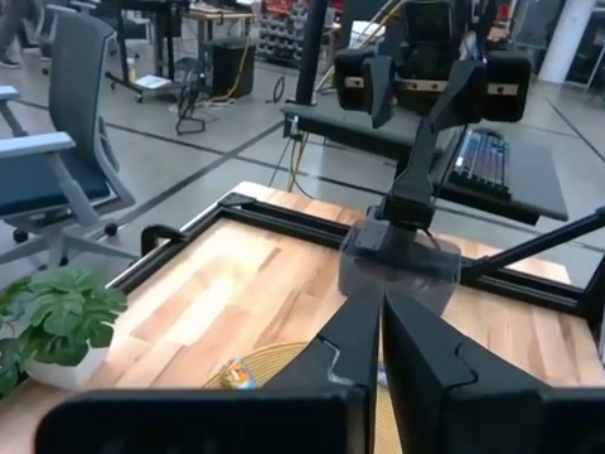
Prompt: Depth reading at the surface at column 543, row 184? Tell me briefly.
Response: 3.3 ft or so.

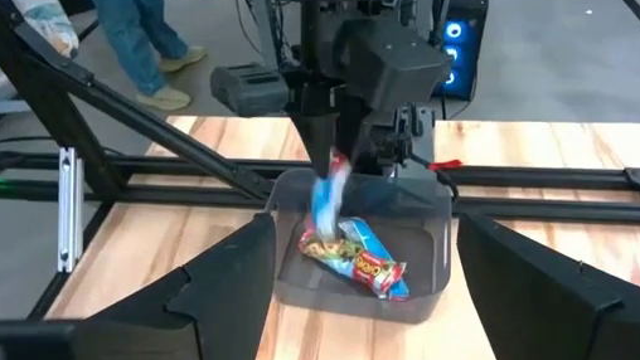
Prompt: Depth reading at the surface at column 585, row 175? Tell me briefly.
Response: 1.6 ft or so.

